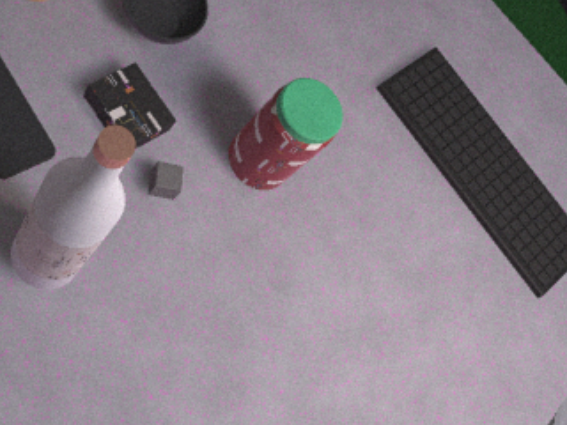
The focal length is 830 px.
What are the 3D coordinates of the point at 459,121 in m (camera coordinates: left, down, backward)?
(-0.243, -0.127, -1.188)

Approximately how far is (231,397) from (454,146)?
48.3cm

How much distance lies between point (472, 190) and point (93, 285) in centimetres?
54.1

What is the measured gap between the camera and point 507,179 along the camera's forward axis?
1.19 metres

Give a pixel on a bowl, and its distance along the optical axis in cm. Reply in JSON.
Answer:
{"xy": [163, 2], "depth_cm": 105.6}

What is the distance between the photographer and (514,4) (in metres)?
2.57

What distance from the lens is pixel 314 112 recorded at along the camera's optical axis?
914 mm

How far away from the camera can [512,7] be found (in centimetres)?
255.8

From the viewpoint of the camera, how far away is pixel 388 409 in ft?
3.29

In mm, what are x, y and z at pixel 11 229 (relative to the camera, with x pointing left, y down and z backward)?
(294, 18, -873)

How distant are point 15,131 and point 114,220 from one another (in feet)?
0.84

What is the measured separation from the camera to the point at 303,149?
3.009ft

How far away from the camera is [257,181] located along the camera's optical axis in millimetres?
1000

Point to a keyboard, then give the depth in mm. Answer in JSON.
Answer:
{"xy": [486, 170], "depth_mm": 1178}

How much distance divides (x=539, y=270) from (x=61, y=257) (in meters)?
0.68

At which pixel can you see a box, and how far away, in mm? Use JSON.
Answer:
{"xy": [130, 103], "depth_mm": 955}

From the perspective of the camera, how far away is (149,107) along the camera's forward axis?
96.5cm
